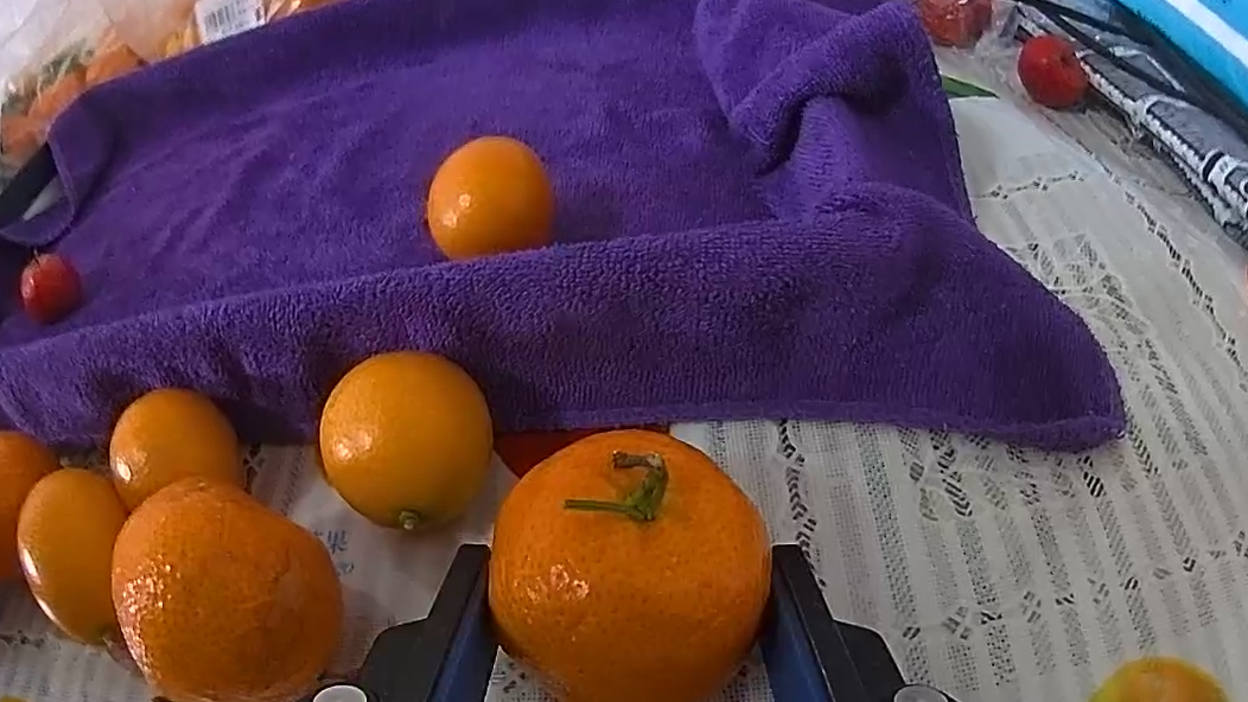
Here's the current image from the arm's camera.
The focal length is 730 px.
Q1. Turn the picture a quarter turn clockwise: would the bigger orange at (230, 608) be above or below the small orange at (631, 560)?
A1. above

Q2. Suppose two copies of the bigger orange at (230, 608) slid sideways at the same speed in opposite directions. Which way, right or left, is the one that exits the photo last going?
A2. right

